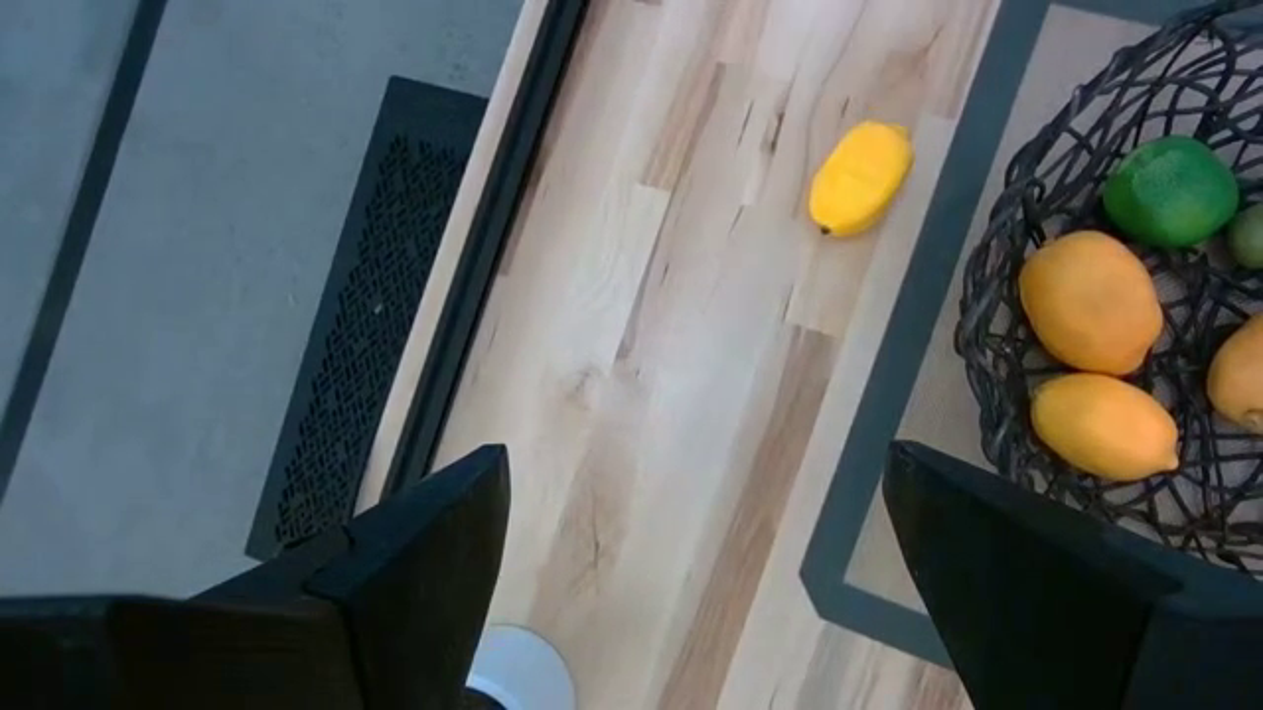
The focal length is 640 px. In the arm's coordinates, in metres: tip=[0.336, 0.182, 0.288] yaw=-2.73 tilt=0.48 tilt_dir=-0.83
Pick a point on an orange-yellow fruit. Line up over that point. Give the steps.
Orange-yellow fruit: pixel (1234, 383)
Spot straight below the gripper: (735, 441)
Offset right in the picture ≈ 0.248 m
Offset up in the picture ≈ 0.028 m
Picture right, in the arm's axes = (cos(yaw), sin(yaw)) = (cos(-2.73), sin(-2.73)) = (-0.916, -0.400)
Picture up, in the arm's axes = (-sin(yaw), cos(yaw)) = (0.400, -0.916)
Move = offset right · picture right + offset up · picture up = 0.248 · (-0.916, -0.400) + 0.028 · (0.400, -0.916) = (-0.216, -0.125) m
Target = tip + move = (0.336, 0.182) + (-0.216, -0.125) = (0.120, 0.057) m
Distance to move = √((-0.216)² + (-0.125)²) = 0.250 m
Lined up before moving (within 0.02 m)? 0.250 ≥ 0.02, so no
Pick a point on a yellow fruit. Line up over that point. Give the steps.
Yellow fruit: pixel (1086, 284)
Spot straight below the gripper: (735, 441)
Offset right in the picture ≈ 0.177 m
Offset up in the picture ≈ 0.078 m
Picture right, in the arm's axes = (cos(yaw), sin(yaw)) = (cos(-2.73), sin(-2.73)) = (-0.916, -0.400)
Picture up, in the arm's axes = (-sin(yaw), cos(yaw)) = (0.400, -0.916)
Move = offset right · picture right + offset up · picture up = 0.177 · (-0.916, -0.400) + 0.078 · (0.400, -0.916) = (-0.131, -0.142) m
Target = tip + move = (0.336, 0.182) + (-0.131, -0.142) = (0.205, 0.040) m
Distance to move = √((-0.131)² + (-0.142)²) = 0.193 m
Lined up before moving (within 0.02 m)? 0.193 ≥ 0.02, so no
